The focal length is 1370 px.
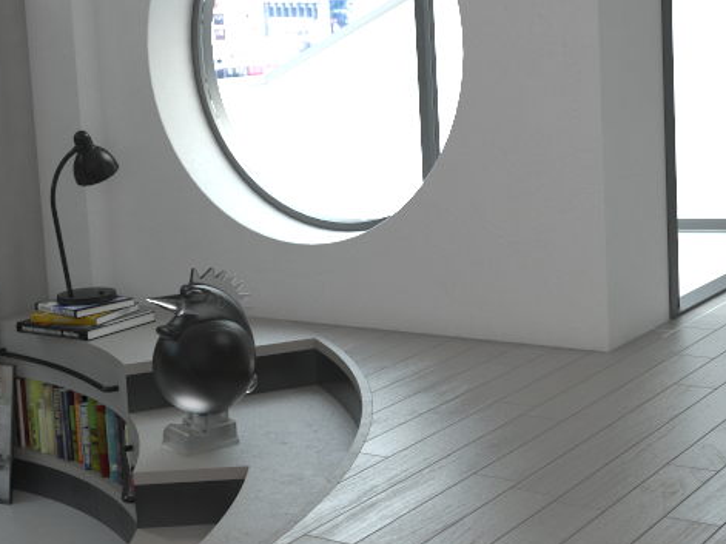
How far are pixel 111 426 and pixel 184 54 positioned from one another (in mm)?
1576

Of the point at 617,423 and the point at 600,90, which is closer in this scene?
the point at 617,423

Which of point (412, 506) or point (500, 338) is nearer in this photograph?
point (412, 506)

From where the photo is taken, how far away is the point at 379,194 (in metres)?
25.1

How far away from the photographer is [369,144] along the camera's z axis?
82.3ft

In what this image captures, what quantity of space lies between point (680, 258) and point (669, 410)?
241 cm

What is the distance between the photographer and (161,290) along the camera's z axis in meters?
5.64

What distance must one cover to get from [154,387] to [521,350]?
127 centimetres

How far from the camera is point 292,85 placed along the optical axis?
2526 centimetres

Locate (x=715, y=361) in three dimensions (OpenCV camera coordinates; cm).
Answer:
(111, 28, 432)

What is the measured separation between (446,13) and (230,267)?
36756 millimetres

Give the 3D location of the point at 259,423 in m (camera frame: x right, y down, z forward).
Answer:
(-0.34, 0.50, 4.54)

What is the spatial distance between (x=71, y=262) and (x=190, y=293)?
65.3 inches

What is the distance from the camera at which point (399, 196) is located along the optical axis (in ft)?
82.1

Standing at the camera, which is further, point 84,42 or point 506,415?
point 84,42

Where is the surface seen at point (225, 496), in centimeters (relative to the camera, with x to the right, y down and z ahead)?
(-41, 67, 412)

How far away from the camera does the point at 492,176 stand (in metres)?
4.65

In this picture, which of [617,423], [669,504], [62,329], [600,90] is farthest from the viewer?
[62,329]

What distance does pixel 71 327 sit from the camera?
5.15m

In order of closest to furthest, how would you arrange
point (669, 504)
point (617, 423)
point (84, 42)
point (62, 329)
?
point (669, 504) → point (617, 423) → point (62, 329) → point (84, 42)

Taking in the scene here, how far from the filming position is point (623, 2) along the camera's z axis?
448cm

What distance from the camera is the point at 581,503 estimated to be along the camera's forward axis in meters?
3.15

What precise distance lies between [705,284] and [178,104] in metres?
2.25
